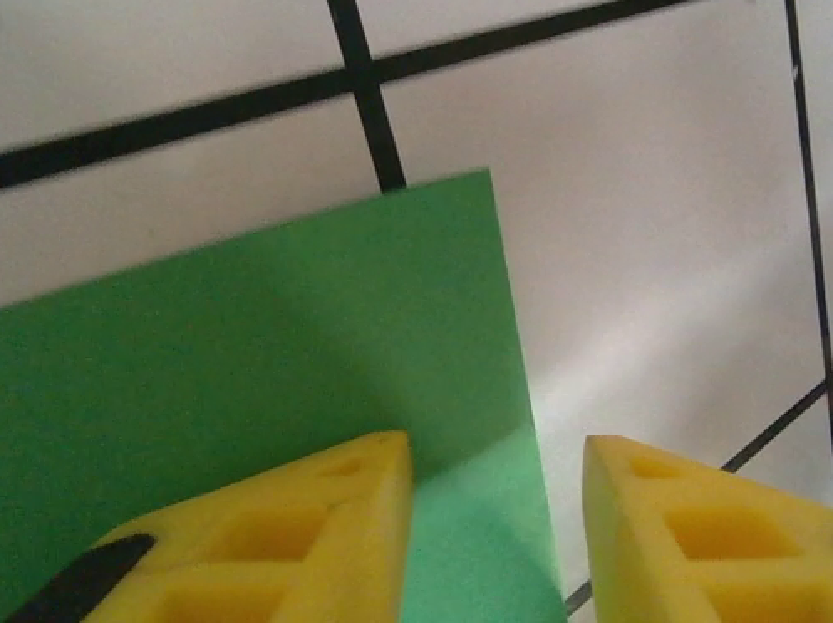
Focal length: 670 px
Operator: Does the green sheet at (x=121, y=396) lie closer than 100 millimeters to the tips of the claw?
Robot: yes
